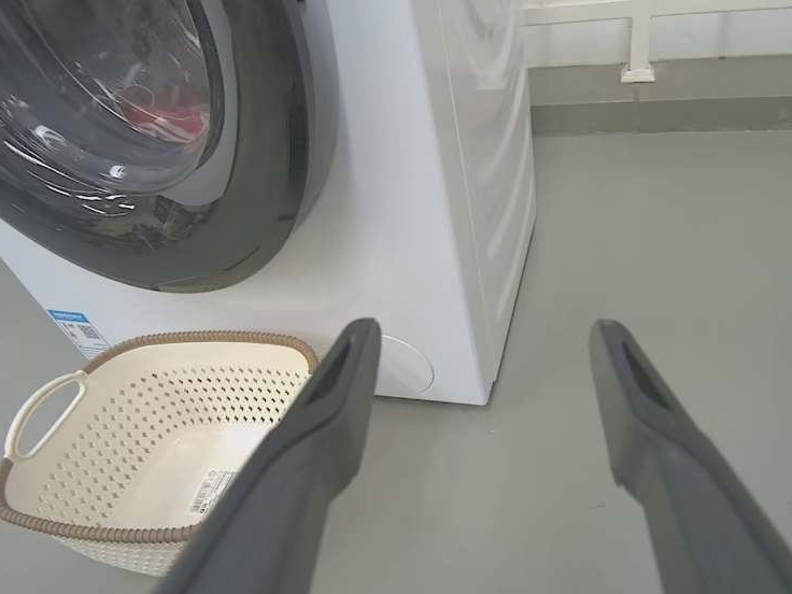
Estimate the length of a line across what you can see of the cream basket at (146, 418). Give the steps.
Real size ≈ 22.6 cm
Endpoints: (57, 539), (211, 332)
Size in the image = sqrt((211 - 57)^2 + (539 - 332)^2) = 258 px
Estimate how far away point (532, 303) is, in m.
0.713
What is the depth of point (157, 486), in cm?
57.4
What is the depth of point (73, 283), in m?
0.600
